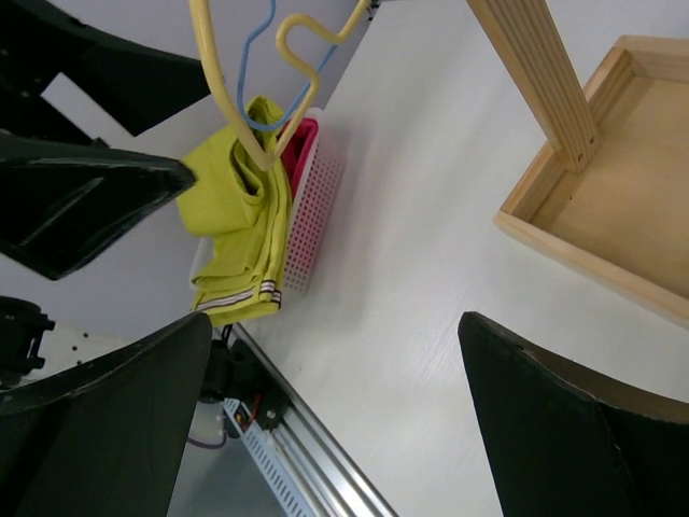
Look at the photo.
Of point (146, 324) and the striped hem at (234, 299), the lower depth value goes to the striped hem at (234, 299).
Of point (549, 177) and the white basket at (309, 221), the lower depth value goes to point (549, 177).
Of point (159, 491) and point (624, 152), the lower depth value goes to point (159, 491).
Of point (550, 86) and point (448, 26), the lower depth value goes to point (550, 86).
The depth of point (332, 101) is 85.6cm.
